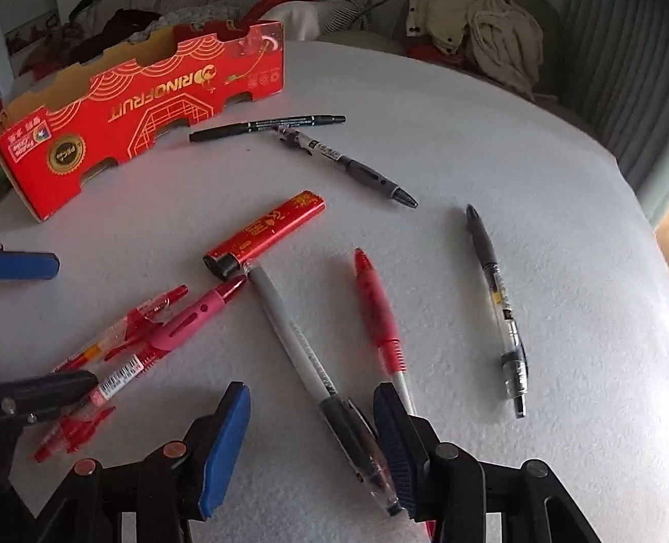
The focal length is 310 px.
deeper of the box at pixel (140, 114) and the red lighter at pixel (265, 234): The box.
